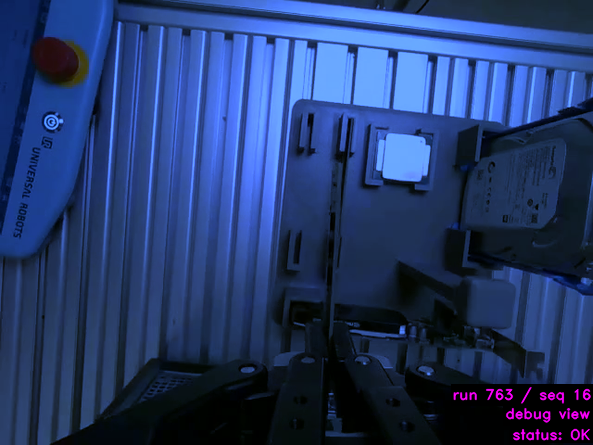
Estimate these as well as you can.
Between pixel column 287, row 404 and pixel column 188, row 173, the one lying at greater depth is pixel column 188, row 173.
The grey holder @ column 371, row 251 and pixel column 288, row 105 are 16.2 cm apart.
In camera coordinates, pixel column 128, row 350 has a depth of 35.3 cm.
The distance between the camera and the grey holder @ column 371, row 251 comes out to 35.1 cm.
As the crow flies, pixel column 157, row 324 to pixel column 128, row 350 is 3.9 cm.
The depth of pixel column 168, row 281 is 35.4 cm.
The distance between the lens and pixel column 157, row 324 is 35.4 cm.
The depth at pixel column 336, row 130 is 34.5 cm.
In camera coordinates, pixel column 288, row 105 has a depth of 35.2 cm.
